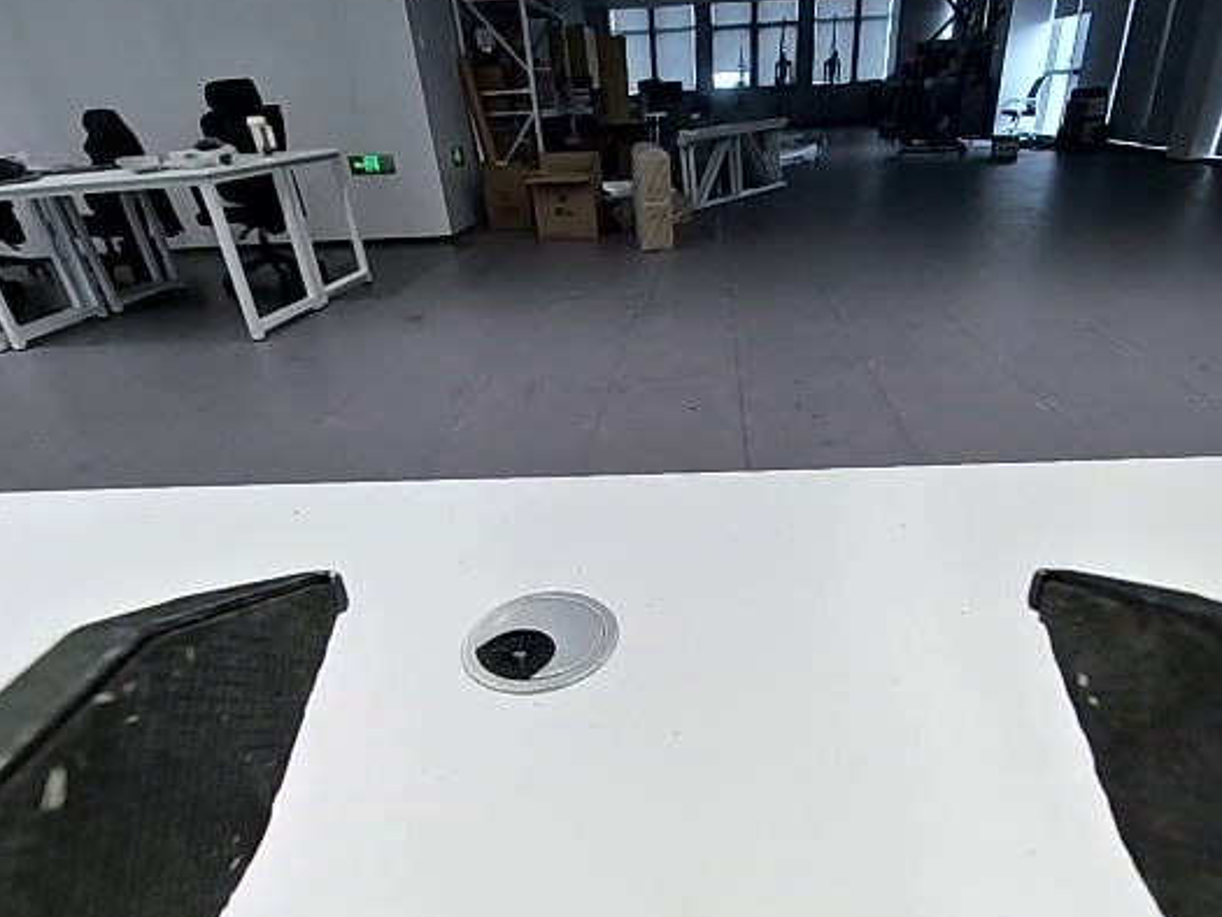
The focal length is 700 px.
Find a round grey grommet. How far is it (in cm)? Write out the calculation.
Location: (541, 638)
Edges: (463, 660), (615, 626)
Size in the image = √((615 − 463)² + (660 − 626)²) = 156 px
True size ≈ 5.9 cm
Distance from the camera = focal length × true size / size in the image = 700 × 5.9 / 156 = 26.5 cm
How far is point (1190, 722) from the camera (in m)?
0.069
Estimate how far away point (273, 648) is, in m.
0.084
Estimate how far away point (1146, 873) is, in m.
0.077
